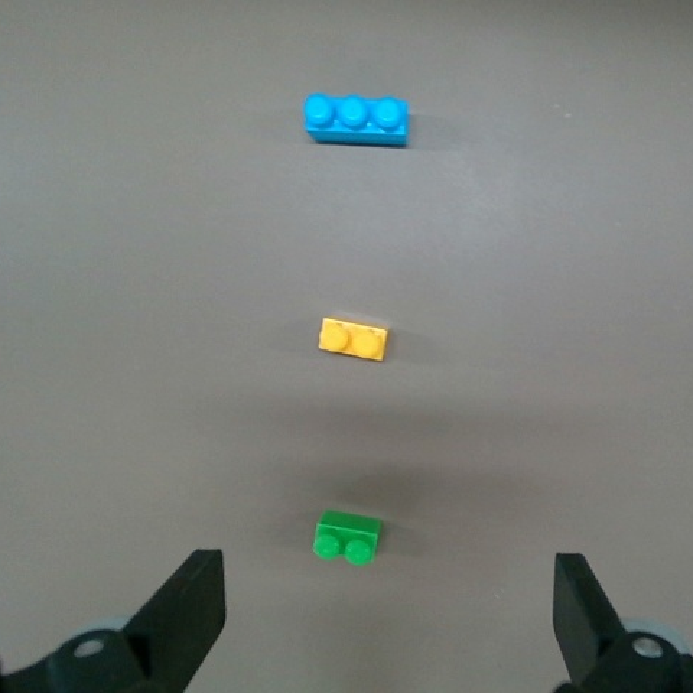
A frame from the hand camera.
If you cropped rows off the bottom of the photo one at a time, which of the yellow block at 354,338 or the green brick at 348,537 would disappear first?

the green brick

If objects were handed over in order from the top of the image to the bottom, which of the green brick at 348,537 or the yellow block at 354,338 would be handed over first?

the yellow block

